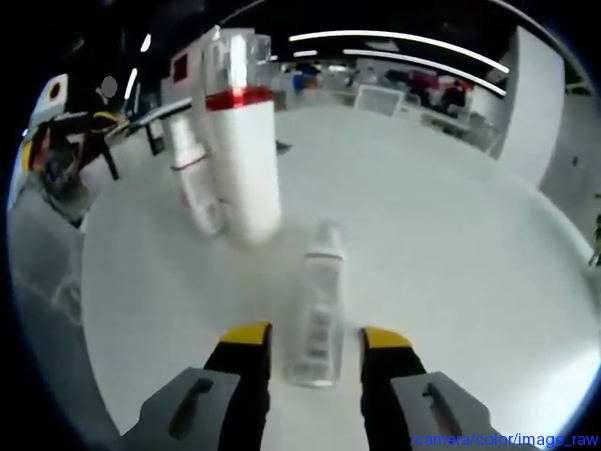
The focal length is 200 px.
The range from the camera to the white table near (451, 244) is 18 centimetres.
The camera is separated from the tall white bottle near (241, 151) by 11 centimetres.
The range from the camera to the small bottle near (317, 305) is 11 centimetres.
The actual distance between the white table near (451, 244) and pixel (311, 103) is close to 282 centimetres.
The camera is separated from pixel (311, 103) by 232 centimetres.
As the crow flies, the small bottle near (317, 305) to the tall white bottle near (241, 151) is 10 centimetres.
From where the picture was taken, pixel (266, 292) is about 14 centimetres away.
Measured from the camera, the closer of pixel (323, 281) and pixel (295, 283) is pixel (323, 281).
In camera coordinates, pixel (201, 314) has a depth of 12 centimetres.
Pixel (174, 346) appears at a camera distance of 10 centimetres.
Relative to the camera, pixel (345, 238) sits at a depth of 19 centimetres.
